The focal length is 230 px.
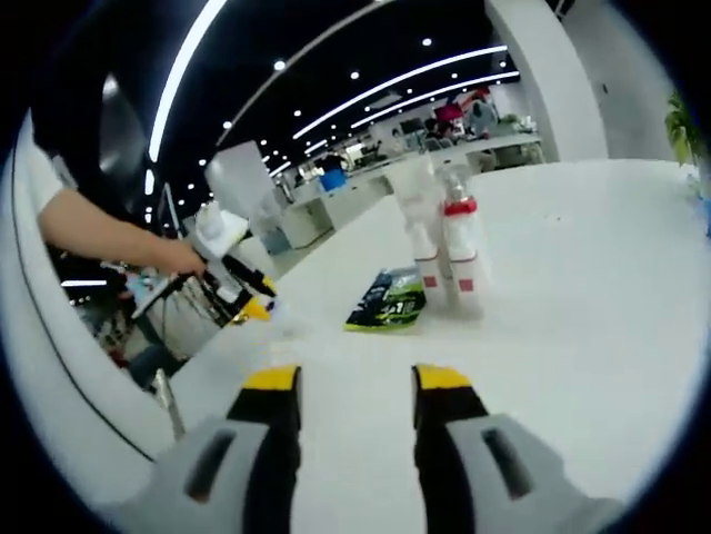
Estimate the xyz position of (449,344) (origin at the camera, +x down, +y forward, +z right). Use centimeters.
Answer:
(8.7, 23.0, 10.0)

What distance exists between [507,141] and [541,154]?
1.326 feet

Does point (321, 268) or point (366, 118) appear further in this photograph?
point (366, 118)

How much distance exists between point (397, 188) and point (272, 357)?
12.14 inches

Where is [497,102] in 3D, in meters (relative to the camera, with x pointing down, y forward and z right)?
(-3.764, 3.701, 3.251)

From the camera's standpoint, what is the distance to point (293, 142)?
190.09 inches

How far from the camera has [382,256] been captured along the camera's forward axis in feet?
1.67

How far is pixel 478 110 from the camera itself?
119.14 inches

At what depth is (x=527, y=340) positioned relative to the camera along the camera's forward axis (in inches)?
7.06

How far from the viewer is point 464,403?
0.07m

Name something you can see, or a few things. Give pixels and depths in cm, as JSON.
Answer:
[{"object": "green packet", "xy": [389, 300], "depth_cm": 34.8}, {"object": "white bottles", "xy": [463, 243], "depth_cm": 21.2}]

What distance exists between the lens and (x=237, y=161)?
391.6cm

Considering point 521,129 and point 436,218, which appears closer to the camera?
point 436,218

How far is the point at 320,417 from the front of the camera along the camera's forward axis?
206 millimetres

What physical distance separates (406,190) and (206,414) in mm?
431

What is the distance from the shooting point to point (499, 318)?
22.4 cm

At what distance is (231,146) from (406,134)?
13.311ft

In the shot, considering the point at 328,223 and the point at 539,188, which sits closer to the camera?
the point at 539,188
